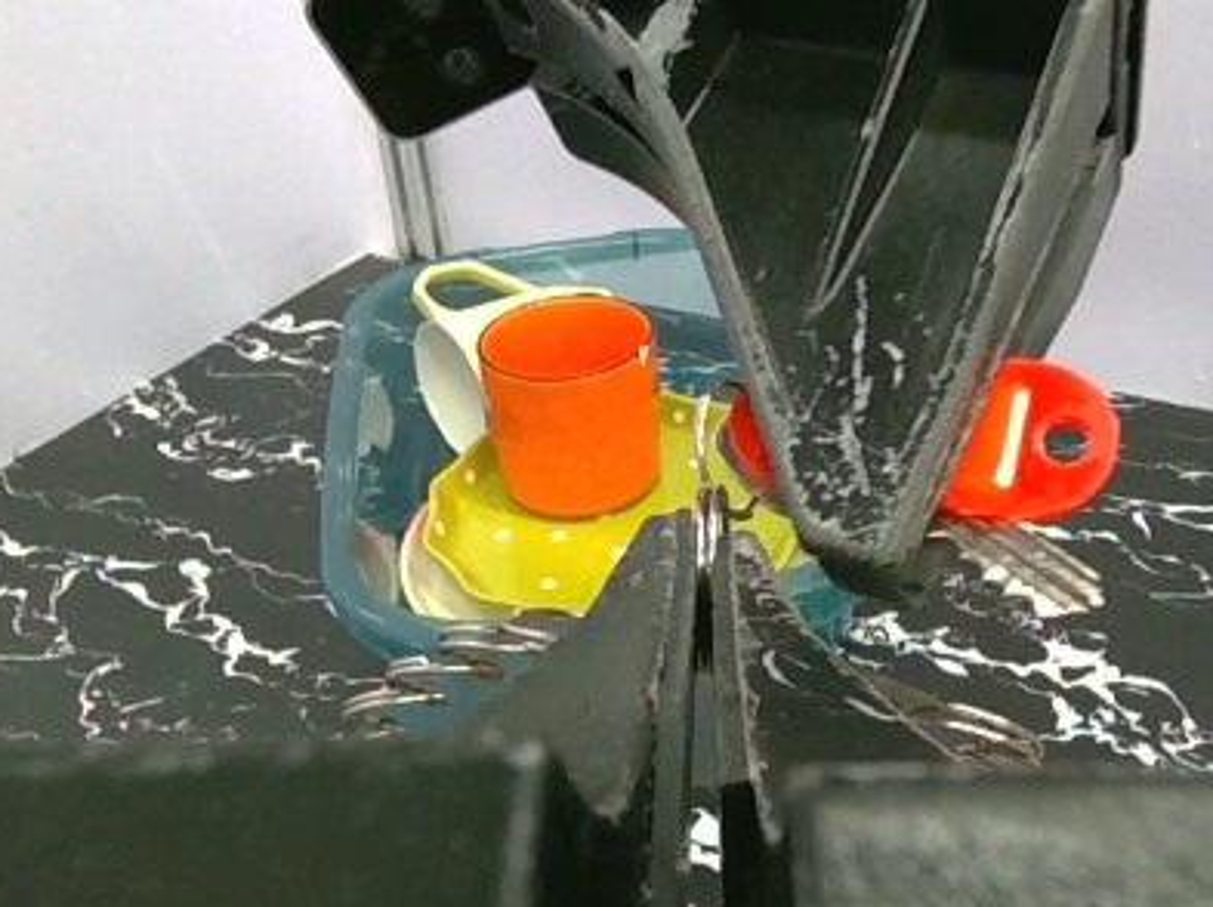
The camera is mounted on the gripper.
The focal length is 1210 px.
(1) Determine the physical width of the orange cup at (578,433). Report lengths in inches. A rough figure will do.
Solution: Just about 3 in.
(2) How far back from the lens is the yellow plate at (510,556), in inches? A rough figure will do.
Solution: Close to 23 in.
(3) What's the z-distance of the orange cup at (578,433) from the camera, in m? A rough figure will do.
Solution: Its depth is about 0.58 m.
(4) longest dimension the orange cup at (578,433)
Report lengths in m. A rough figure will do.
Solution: Looks like 0.11 m.
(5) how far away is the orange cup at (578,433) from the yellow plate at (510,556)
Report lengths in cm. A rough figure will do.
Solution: approx 7 cm
